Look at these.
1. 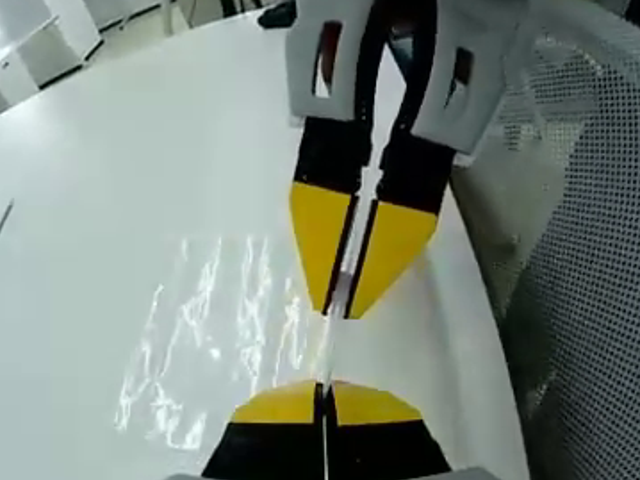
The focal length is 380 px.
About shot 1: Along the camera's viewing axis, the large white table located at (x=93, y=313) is 289 millimetres out.
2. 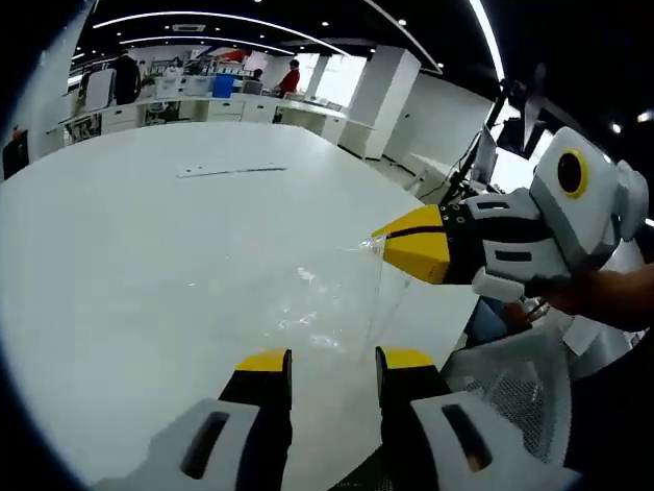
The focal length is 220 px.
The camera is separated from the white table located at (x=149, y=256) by 236 millimetres.
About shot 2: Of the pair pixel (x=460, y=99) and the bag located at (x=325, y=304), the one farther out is pixel (x=460, y=99).
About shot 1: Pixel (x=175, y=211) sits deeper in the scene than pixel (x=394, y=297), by 92 millimetres.
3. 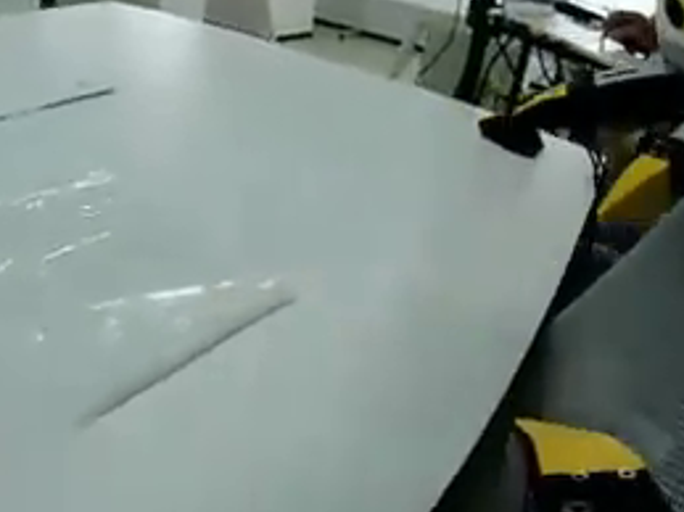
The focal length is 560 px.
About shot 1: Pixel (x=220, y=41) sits 588 millimetres from the camera.
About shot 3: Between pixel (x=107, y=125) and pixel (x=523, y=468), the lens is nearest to pixel (x=523, y=468).
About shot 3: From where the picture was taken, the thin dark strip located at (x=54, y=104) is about 600 millimetres away.
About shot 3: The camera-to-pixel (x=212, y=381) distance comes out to 308 millimetres.
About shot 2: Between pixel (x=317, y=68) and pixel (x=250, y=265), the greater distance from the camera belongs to pixel (x=317, y=68).
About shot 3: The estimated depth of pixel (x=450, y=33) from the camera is 2294 millimetres.
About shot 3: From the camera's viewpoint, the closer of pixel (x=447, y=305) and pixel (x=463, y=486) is pixel (x=463, y=486).
